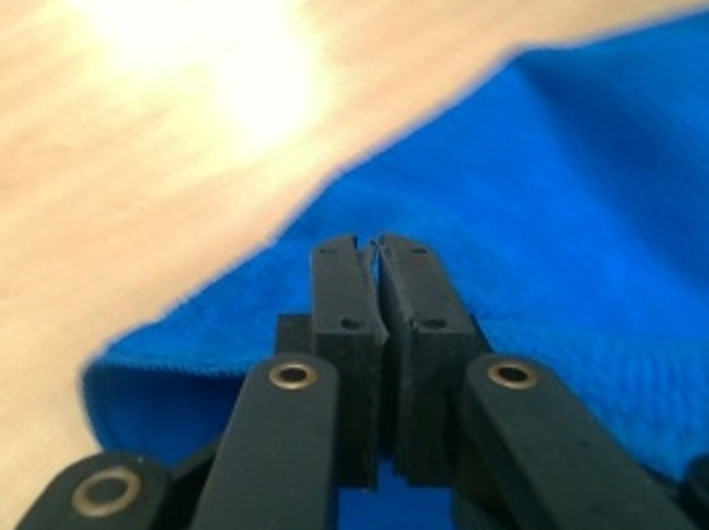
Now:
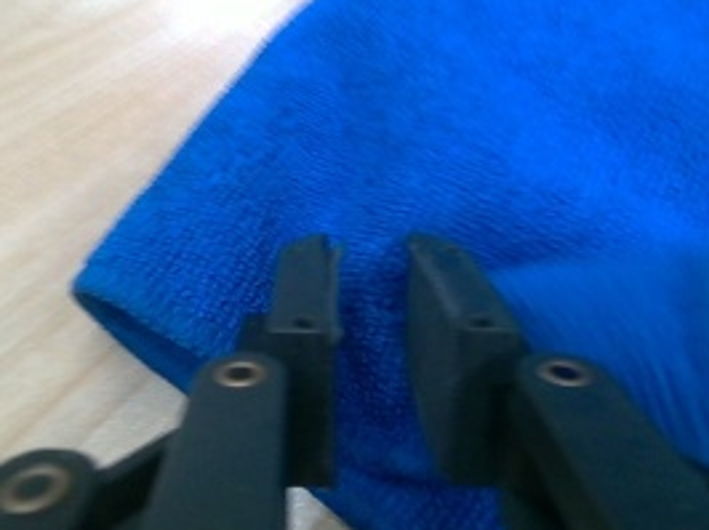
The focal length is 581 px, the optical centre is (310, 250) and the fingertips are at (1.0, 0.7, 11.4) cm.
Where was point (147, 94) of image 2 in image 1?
[205, 272]
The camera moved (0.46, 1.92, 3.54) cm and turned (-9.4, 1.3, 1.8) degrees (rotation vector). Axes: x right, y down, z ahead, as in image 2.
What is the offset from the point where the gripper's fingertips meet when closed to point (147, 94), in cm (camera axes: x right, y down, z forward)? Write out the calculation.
Same point in image 1: (205, 272)
Lens distortion: small
With the camera's turn undone = (205, 272) rotated by (9.4, -1.3, -1.8) degrees = (190, 180)
Shift in y = 180 - 94 = 86 px
Pixels from centre = 180 - 250 = -70 px
Depth = (focal length * move down - pixels from centre * move ahead) / shift = (581 * 1.92 - (-70) * 3.54) / 86 = (1115.52 - (-247.8)) / 86 = 1363.32 / 86 = 15.9 cm
Right of the camera = (x - centre x) * depth / focal length = (147 - 310) * 15.9 / 581 = -4.5 cm
Down from the camera = (y - centre y) * depth / focal length = (94 - 250) * 15.9 / 581 = -4.3 cm
From the fingertips = (right, down, depth) - fingertips = (-4.5, -4.3, 15.9) - (1.0, 0.7, 11.4) = (-5.5, -5.0, 4.5) cm
If I closed now, would that point be between the fingertips? no
